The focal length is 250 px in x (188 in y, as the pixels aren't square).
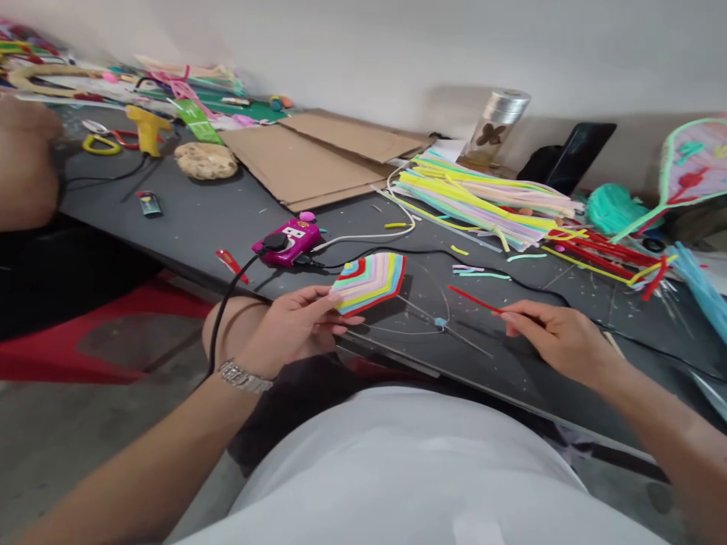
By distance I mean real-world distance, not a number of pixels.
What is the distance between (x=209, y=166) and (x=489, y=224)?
527 millimetres

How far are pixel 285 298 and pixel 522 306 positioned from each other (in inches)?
10.78

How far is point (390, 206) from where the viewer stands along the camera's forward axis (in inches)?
18.68

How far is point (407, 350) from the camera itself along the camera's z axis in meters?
0.311

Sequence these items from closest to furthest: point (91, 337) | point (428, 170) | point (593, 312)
point (593, 312) → point (428, 170) → point (91, 337)

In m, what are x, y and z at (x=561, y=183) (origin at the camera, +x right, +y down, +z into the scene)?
(0.411, -0.246, 0.475)

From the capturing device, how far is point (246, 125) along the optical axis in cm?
58.8

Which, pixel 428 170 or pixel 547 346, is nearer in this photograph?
pixel 547 346

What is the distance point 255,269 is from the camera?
39.1 centimetres

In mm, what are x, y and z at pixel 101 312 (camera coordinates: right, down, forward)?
(-608, 125, 636)

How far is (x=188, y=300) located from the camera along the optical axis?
2.546ft

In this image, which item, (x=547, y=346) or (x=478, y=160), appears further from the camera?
(x=478, y=160)

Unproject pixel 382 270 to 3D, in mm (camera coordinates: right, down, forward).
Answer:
(26, -4, 335)

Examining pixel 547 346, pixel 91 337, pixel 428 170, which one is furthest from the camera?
pixel 91 337

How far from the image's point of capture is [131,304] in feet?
2.206

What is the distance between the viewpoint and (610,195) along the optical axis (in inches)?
17.30

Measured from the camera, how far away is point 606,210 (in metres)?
0.434

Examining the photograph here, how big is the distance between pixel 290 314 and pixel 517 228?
39.4 centimetres

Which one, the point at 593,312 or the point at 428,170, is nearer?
the point at 593,312

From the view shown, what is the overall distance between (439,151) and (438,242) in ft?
1.033

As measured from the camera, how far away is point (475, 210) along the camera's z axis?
1.374 ft

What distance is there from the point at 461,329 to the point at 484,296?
0.082 m

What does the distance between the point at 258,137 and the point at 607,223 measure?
75.9cm
